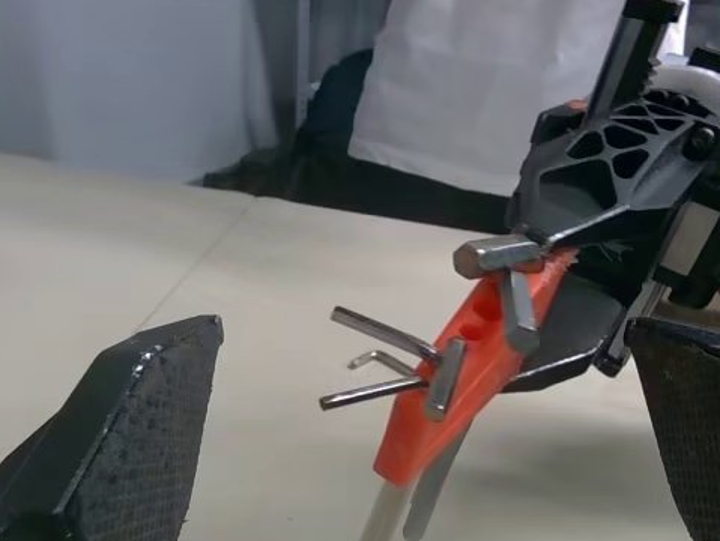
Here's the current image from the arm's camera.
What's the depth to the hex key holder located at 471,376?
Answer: About 10.0cm.
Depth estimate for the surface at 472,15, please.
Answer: About 68.7cm.
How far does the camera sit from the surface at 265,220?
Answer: About 64.9cm.
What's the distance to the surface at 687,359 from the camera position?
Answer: About 8.2cm.
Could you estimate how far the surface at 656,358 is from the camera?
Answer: About 9.1cm.
